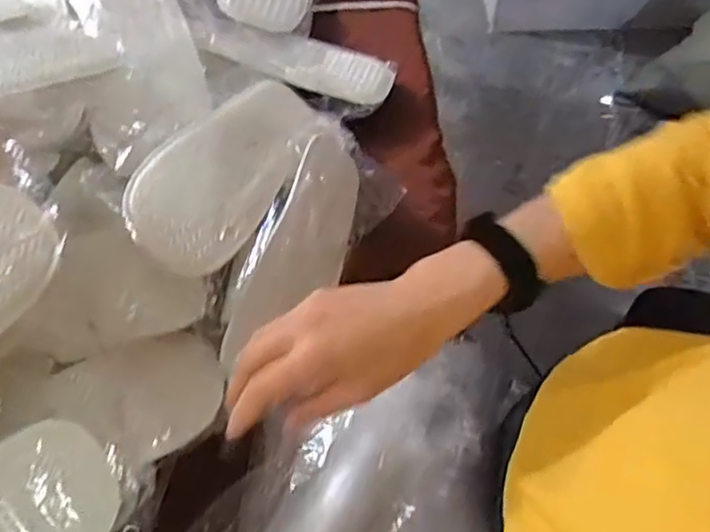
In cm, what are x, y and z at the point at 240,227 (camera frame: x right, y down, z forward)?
(-9.8, -3.3, 55.2)

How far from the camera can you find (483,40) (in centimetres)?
195.3

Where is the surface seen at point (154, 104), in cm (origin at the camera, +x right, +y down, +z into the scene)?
(-18.9, -15.2, 60.4)

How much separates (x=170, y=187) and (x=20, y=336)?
16.1 centimetres

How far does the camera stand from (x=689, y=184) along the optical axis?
0.380m

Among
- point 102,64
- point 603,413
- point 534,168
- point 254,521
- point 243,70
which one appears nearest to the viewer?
point 603,413

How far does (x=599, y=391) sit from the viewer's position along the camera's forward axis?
409mm

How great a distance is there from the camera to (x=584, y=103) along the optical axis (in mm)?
1776

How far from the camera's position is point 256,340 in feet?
1.348

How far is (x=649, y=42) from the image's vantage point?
1.907 m

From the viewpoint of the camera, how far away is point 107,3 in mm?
650

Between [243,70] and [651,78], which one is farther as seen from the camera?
[651,78]

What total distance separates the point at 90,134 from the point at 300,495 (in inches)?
14.15

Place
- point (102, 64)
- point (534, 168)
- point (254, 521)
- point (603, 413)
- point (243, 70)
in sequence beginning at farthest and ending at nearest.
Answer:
point (534, 168)
point (243, 70)
point (102, 64)
point (254, 521)
point (603, 413)

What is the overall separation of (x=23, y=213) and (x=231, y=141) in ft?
0.621

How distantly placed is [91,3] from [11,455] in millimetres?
462

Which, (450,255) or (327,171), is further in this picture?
(327,171)

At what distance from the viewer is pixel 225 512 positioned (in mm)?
518

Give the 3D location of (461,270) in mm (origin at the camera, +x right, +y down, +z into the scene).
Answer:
(67, 3, 402)

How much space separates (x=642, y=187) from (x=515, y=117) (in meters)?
1.445

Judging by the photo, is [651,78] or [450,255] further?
[651,78]

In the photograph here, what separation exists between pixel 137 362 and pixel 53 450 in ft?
0.311

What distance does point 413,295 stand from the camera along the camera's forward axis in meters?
0.406
